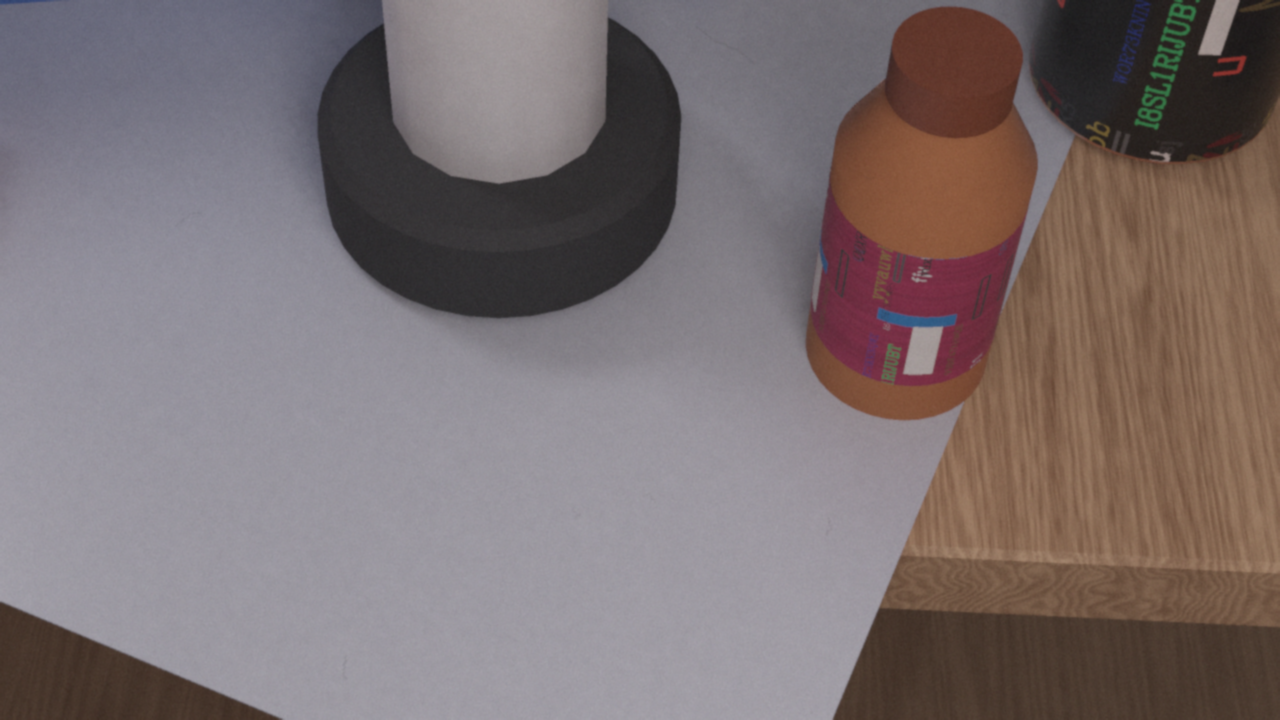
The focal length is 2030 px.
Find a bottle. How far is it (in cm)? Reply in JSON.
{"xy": [922, 220], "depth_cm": 47.4}
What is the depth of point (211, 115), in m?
0.595
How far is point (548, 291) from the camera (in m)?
0.540
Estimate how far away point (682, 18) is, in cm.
62.6
